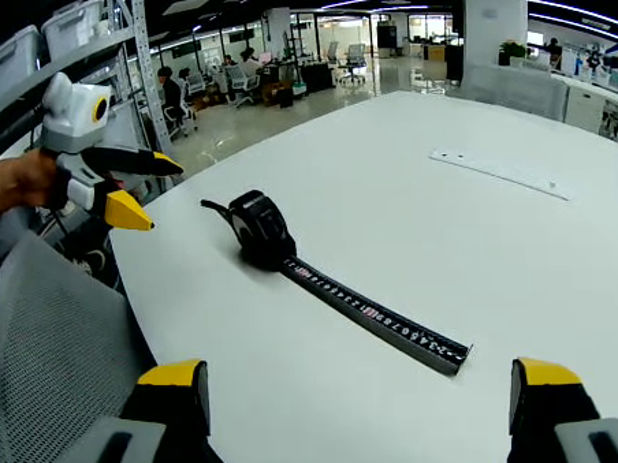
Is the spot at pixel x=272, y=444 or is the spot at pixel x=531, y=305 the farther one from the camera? the spot at pixel x=531, y=305
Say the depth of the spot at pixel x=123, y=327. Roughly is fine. approx. 0.3 m
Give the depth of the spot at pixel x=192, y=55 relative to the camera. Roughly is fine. approx. 5.0 m
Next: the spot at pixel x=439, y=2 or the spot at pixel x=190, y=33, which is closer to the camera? the spot at pixel x=439, y=2
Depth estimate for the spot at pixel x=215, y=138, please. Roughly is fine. approx. 3.5 m
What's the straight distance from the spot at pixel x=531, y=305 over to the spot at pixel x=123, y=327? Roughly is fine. approx. 0.5 m
